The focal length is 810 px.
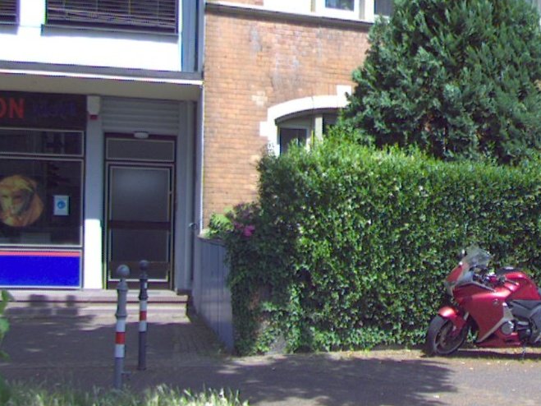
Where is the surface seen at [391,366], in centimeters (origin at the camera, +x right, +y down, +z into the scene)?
(124, 159, 813)

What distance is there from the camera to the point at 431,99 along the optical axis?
1029 cm

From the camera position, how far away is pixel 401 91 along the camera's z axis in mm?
10423

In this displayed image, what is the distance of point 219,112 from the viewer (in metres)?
12.9

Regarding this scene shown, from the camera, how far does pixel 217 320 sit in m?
10.2

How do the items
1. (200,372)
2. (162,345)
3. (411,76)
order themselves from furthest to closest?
(411,76) → (162,345) → (200,372)

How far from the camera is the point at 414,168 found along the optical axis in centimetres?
914

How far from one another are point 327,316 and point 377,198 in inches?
54.5

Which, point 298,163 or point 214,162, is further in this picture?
point 214,162

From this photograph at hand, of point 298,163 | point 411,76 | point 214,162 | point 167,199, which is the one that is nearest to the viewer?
point 298,163

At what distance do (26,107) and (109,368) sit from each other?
21.9ft

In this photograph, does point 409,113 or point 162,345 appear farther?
point 409,113

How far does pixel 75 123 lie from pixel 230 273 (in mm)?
5966

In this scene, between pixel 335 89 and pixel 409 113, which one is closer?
pixel 409 113

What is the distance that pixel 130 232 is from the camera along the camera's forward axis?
46.4 feet

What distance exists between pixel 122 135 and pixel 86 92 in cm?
90

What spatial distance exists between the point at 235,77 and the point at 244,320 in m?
5.21

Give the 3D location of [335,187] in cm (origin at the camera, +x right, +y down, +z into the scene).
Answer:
(72, -15, 888)

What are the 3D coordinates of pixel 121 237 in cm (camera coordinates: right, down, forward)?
(-252, 57, 1408)

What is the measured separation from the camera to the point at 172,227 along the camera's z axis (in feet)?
46.5

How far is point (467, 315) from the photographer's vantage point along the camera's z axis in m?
8.65

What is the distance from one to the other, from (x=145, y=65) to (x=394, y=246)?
6383 millimetres

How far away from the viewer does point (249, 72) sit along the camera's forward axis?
1299 centimetres
